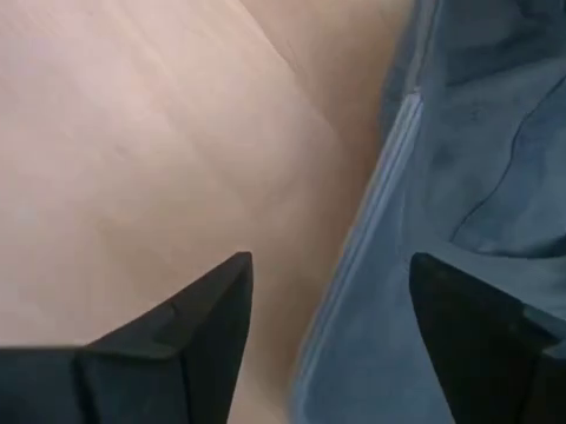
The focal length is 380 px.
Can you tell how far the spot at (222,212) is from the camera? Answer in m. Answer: 0.158 m
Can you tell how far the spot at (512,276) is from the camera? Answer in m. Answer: 0.180 m
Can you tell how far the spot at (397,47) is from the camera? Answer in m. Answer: 0.173 m
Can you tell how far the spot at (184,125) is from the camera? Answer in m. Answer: 0.152 m
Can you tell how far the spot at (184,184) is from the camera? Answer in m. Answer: 0.153 m
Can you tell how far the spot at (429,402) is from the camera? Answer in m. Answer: 0.182 m
